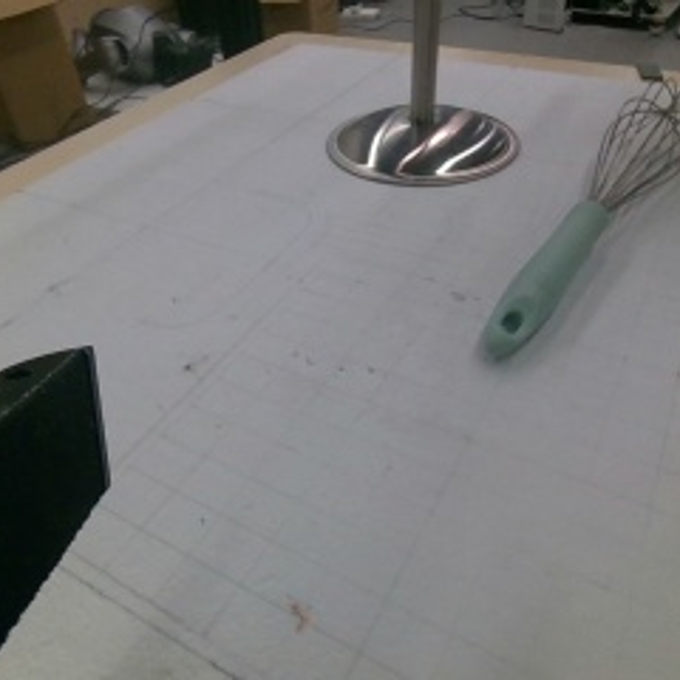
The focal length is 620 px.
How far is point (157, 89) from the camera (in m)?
2.316
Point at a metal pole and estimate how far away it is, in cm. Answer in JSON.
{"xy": [426, 77], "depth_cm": 45.1}
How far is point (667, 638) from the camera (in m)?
0.196
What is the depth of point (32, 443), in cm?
7.4
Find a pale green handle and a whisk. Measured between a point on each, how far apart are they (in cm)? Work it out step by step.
Pale green handle: at (539, 284), depth ~ 30.3 cm
Whisk: at (655, 131), depth ~ 48.8 cm
Difference in the image plane ~ 20.8 cm
Depth difference = 48.8 - 30.3 = 18.5 cm
Distance = sqrt(difference in the image plane**2 + depth difference**2) = sqrt(20.8**2 + 18.5**2) = 27.8 cm
